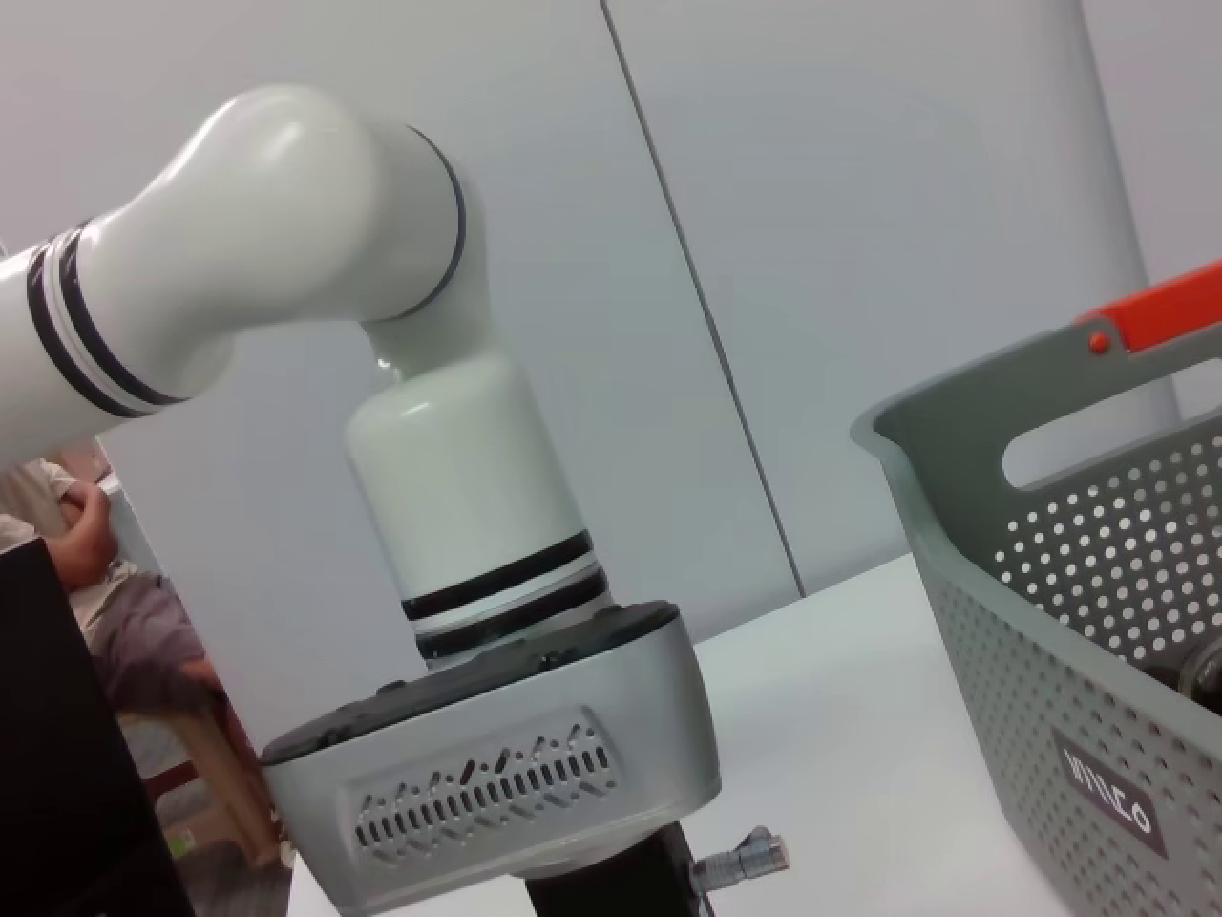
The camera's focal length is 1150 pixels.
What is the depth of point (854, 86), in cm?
73.8
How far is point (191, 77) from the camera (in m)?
0.679
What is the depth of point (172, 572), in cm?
75.7
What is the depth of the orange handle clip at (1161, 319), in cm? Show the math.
Real size ≈ 2.6 cm
Opposite edges: (1149, 287), (1169, 340)
Size in the image = √((1169 - 1149)² + (340 - 287)²) = 57 px
Distance from the camera = focal length · real size / size in the image = 1150 · 2.6 / 57 = 52.5 cm
